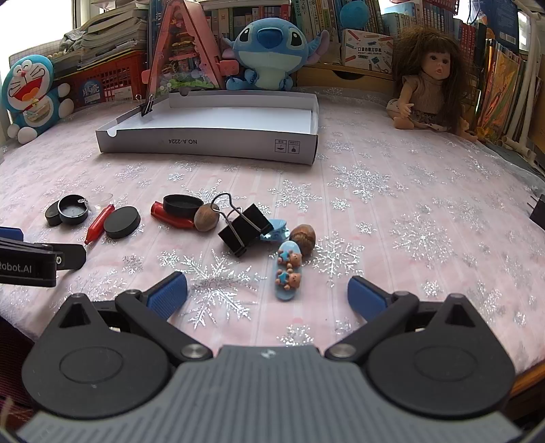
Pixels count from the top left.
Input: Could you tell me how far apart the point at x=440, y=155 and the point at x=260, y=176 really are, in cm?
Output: 29.9
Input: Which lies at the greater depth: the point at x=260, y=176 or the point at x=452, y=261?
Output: point at x=260, y=176
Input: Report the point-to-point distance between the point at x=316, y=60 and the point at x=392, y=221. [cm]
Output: 43.1
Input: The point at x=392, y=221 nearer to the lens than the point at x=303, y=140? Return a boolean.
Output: True
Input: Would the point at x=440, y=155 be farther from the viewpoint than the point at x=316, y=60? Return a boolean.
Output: False
